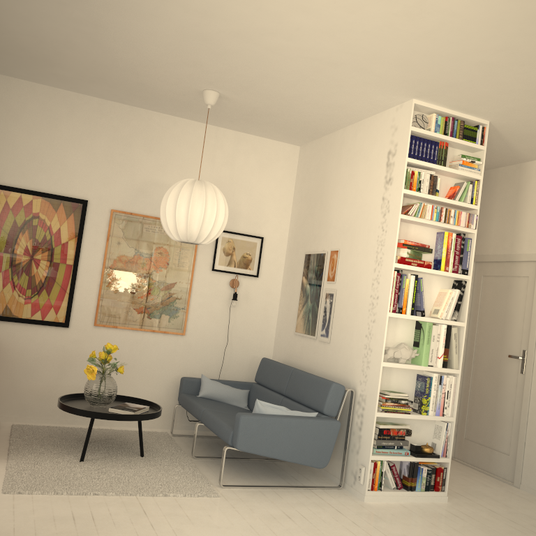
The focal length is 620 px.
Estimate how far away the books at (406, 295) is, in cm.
459.7
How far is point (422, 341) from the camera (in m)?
4.62
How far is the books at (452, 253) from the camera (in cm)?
475.1
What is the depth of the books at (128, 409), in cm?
460.1
